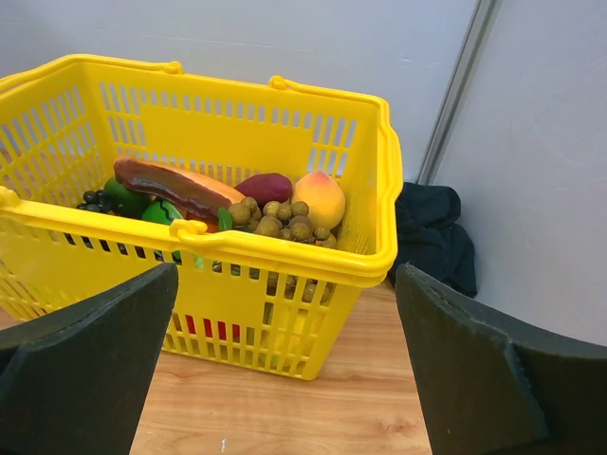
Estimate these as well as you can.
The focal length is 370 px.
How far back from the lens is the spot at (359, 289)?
~283 mm
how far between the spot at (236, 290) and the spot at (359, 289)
~105 mm
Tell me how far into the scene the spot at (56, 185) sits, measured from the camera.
~493 mm
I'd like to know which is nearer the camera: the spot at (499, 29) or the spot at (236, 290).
the spot at (236, 290)
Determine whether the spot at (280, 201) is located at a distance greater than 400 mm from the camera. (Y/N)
Y
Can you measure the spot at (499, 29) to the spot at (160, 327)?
~656 mm
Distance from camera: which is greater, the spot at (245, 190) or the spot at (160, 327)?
the spot at (245, 190)
